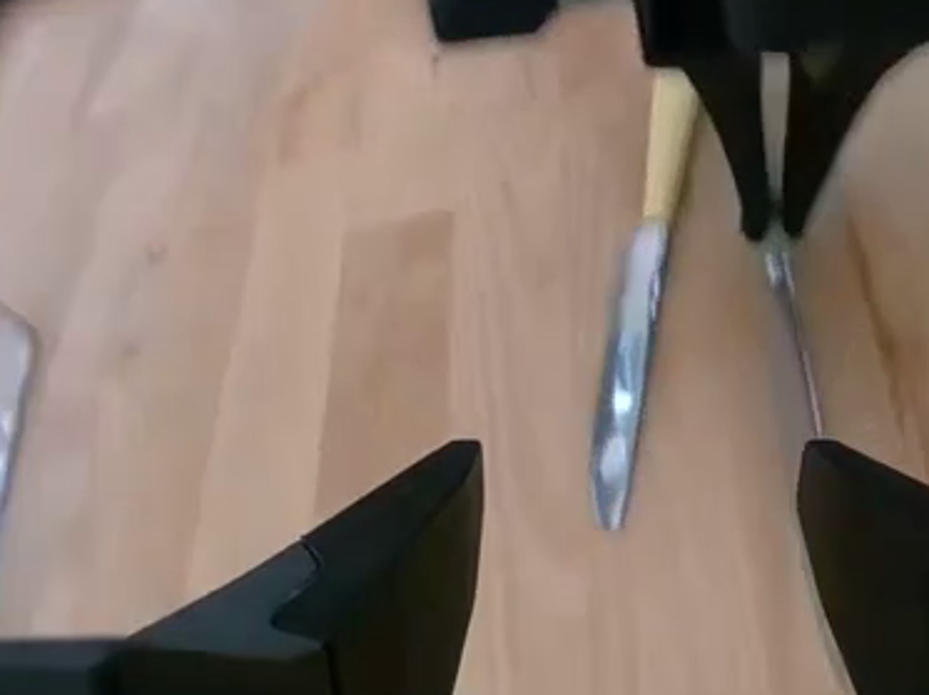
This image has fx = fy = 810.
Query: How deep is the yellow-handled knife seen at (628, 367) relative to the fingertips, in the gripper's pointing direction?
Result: 147mm
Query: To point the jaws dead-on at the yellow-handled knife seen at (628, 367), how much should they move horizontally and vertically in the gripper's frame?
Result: 8mm to the right, 40mm down
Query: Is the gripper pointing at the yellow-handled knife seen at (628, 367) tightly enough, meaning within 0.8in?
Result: no
